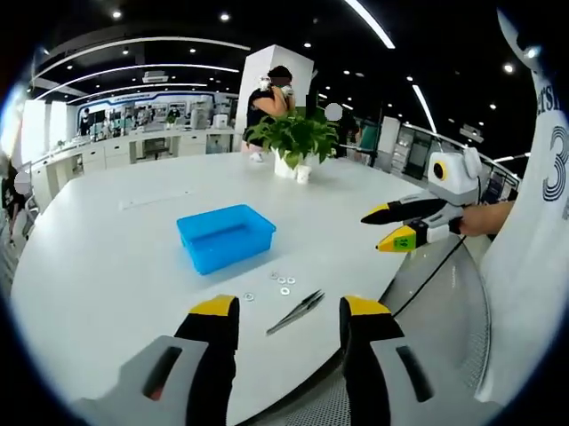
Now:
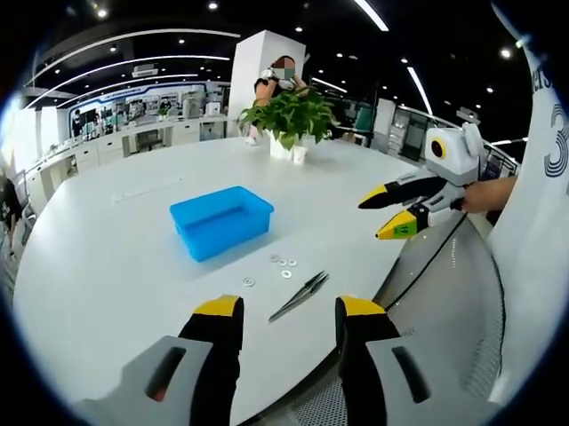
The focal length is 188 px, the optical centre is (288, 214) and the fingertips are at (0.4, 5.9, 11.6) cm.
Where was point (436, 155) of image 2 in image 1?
[438, 177]
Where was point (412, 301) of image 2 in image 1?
[408, 318]
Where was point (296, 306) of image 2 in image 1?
[293, 321]
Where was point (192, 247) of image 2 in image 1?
[197, 260]
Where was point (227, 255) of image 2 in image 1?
[229, 270]
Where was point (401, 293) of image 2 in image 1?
[395, 310]
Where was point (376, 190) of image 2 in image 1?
[379, 207]
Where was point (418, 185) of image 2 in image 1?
[419, 205]
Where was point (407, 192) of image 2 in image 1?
[408, 211]
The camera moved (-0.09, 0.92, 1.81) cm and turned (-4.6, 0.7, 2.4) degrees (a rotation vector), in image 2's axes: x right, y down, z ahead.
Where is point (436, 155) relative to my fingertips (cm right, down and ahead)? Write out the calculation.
In image 1: (438, 177)
Lens distortion: too large to triangulate
Depth by eye ~ 17.7 cm
Right of the camera ~ 19.2 cm
Down from the camera ~ -7.6 cm
From the fingertips = (right, down, depth) - fingertips = (19.2, -7.6, 17.7) - (0.4, 5.9, 11.6) = (18.8, -13.5, 6.1) cm
Would closing now pinch that exact spot? no
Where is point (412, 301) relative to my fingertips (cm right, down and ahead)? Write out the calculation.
In image 1: (408, 318)
Lens distortion: too large to triangulate
Depth by eye ~ 21.6 cm
Right of the camera ~ 18.9 cm
Down from the camera ~ 13.2 cm
From the fingertips = (right, down, depth) - fingertips = (18.9, 13.2, 21.6) - (0.4, 5.9, 11.6) = (18.5, 7.3, 10.0) cm
Would closing now pinch that exact spot? no
